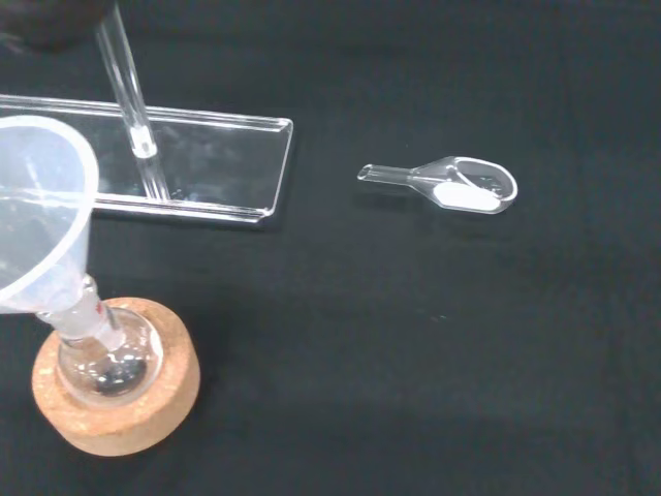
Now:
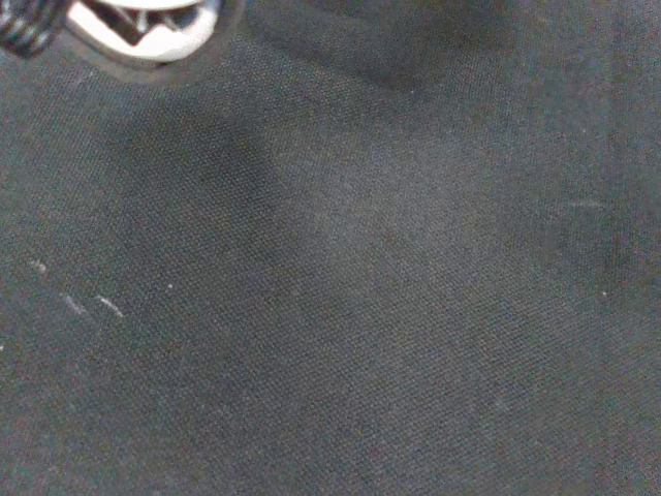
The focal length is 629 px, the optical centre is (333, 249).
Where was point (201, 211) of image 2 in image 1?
[462, 288]
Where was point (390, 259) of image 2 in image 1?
[526, 293]
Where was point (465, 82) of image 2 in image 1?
[535, 234]
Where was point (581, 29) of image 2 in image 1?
[573, 208]
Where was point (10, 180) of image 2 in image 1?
[404, 288]
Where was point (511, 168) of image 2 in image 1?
[559, 259]
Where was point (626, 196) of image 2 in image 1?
[604, 262]
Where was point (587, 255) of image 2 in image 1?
[594, 283]
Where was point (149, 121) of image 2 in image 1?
[436, 265]
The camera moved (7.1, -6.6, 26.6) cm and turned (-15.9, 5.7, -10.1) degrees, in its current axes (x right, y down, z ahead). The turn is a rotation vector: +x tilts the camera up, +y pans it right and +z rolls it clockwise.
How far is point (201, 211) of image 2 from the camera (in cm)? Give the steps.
Match in image 1: (462, 288)
Lens distortion: small
Corrected for the turn = (462, 288) rotated by (15.9, -5.7, 10.1) degrees = (406, 130)
Parallax in x = 406 − 201 = 205 px
Pixels from centre = 406 − 333 = 73 px
Depth = (focal length × move right − pixels from centre × move ahead) / parallax = (629 × 7.1 − 73 × 26.6) / 205 = (4465.9 − 1941.8) / 205 = 2524.1 / 205 = 12.3 cm
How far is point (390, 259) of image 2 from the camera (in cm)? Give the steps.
Match in image 1: (526, 293)
Lens distortion: small
Corrected for the turn = (526, 293) rotated by (15.9, -5.7, 10.1) degrees = (466, 146)
Parallax in y = 146 − 259 = -113 px
Pixels from centre = 146 − 249 = -103 px
Depth = (focal length × move down − pixels from centre × move ahead) / parallax = (629 × (-6.6) − (-103) × 26.6) / (-113) = (-4151.4 − (-2739.8)) / (-113) = -1411.6 / (-113) = 12.5 cm
